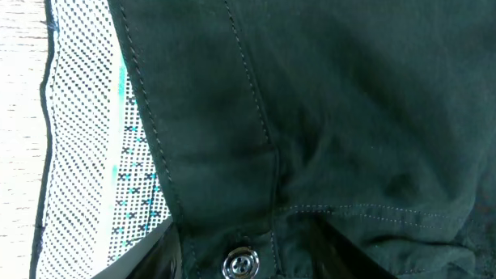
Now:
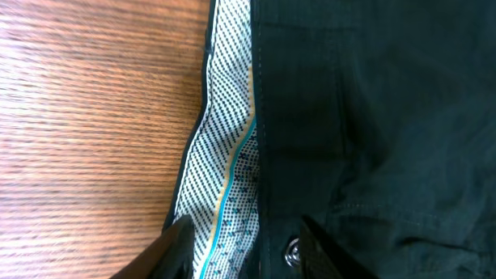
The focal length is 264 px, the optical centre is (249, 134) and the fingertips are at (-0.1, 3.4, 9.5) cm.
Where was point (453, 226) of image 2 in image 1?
[440, 222]
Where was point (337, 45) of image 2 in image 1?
[237, 10]
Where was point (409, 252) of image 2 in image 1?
[380, 251]
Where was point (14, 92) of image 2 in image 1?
out of view
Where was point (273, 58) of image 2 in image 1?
[150, 38]
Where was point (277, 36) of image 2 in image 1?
[150, 8]
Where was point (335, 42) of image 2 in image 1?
[233, 6]
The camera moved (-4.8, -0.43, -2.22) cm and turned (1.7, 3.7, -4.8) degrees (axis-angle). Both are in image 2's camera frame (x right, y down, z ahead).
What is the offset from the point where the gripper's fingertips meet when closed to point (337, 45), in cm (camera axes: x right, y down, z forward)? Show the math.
In image 1: (237, 10)
Lens distortion: small
Without the rotation = (237, 10) rotated by (-1.7, -3.7, 4.8) degrees = (230, 18)
Shift in x = 230 - 337 = -107 px
Pixels from centre = 230 - 249 = -19 px
Depth = (focal length × move right - pixels from centre × move ahead) / shift = (264 × (-4.8) - (-19) × (-2.22)) / (-107) = (-1267.2 - 42.18) / (-107) = -1309.38 / (-107) = 12.2 cm
Right of the camera = (x - centre x) × depth / focal length = (337 - 249) × 12.2 / 264 = 4.1 cm
Down from the camera = (y - centre y) × depth / focal length = (45 - 134) × 12.2 / 264 = -4.1 cm
Offset = (right, down, depth) - fingertips = (4.1, -4.1, 12.2) - (-0.1, 3.4, 9.5) = (4.2, -7.5, 2.7) cm
Is that point where the fingertips would close? no
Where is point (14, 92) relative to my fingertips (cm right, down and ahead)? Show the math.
In image 1: out of view, so can't triangulate
Estimated depth ≈ 8.3 cm
Right of the camera = (x - centre x) × depth / focal length = (14 - 249) × 8.3 / 264 = -7.4 cm
Down from the camera = (y - centre y) × depth / focal length = (92 - 134) × 8.3 / 264 = -1.3 cm
Offset = (right, down, depth) - fingertips = (-7.4, -1.3, 8.3) - (-0.1, 3.4, 9.5) = (-7.3, -4.7, -1.2) cm
Is that point where the fingertips would close? no
